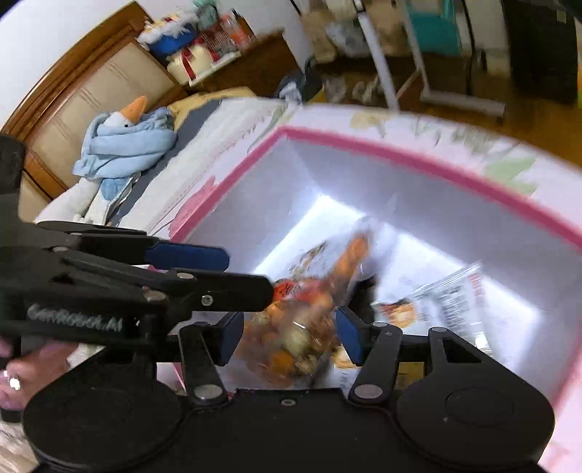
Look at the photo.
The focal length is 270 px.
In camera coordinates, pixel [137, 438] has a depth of 0.04 metres.
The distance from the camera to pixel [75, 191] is 0.70 metres.
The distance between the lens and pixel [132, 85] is 0.83 metres.
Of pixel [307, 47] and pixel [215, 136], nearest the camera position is pixel [215, 136].
